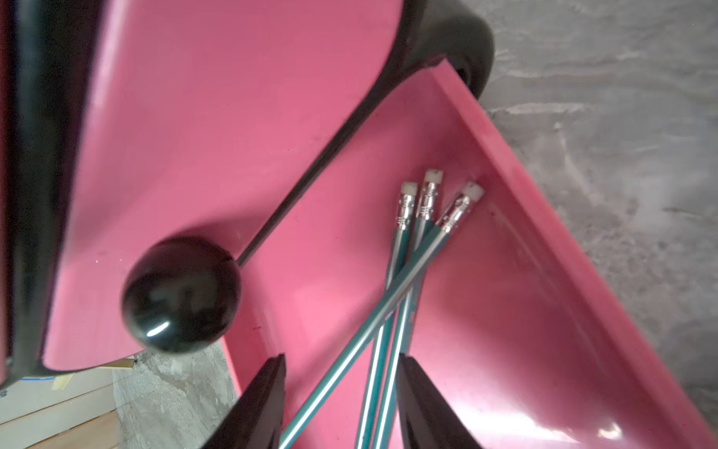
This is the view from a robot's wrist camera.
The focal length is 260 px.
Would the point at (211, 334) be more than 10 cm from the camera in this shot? No
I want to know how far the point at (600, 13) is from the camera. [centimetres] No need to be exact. 10 cm
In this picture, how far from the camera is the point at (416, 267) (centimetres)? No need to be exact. 11 cm
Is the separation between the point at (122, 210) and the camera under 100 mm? Yes
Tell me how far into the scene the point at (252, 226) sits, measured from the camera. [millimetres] 89 mm
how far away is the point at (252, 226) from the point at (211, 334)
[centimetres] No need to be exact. 3 cm
